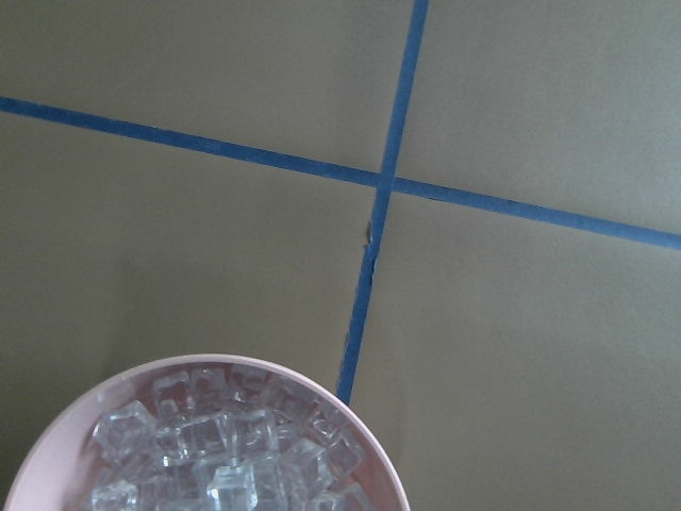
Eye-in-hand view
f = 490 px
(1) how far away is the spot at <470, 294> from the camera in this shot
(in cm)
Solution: approximately 34cm
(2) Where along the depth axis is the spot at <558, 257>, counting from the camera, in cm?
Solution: approximately 34cm
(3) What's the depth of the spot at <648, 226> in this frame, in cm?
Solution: approximately 34cm
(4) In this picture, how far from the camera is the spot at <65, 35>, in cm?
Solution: approximately 34cm
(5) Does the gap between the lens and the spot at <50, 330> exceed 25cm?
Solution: yes
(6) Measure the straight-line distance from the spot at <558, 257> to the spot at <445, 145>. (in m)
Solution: approximately 0.11m
